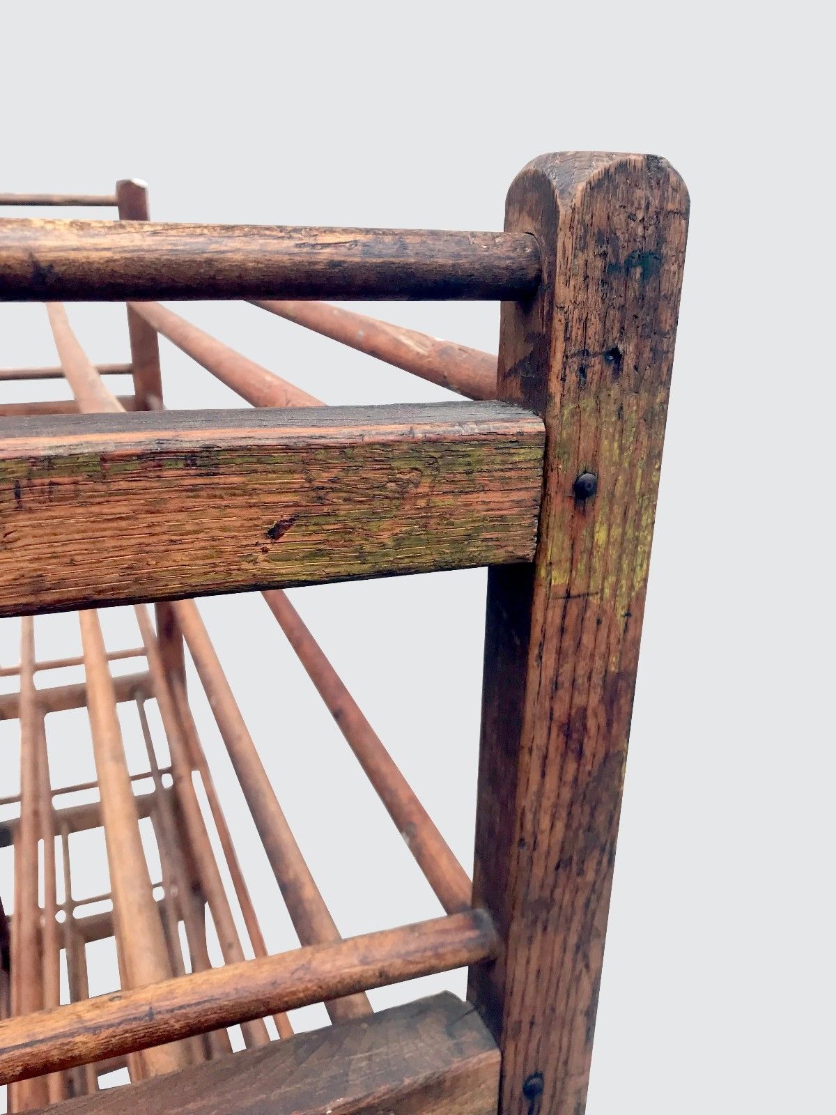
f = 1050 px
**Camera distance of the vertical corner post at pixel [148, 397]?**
It's 60.4 inches away.

